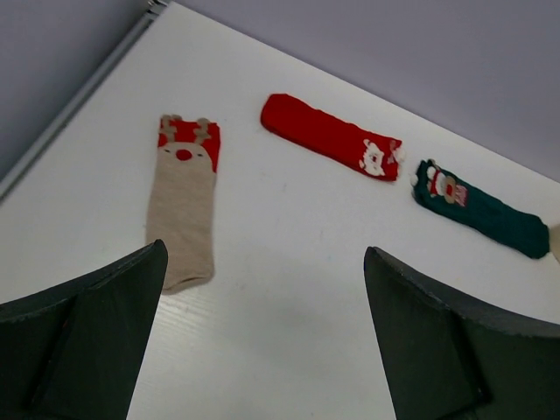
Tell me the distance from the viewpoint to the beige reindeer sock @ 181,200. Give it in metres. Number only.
0.434
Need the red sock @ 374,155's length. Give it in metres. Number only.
0.234
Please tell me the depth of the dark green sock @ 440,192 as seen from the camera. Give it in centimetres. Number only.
56.4
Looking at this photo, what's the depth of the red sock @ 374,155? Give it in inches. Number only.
21.9
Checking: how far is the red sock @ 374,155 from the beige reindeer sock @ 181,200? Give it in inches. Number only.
12.4
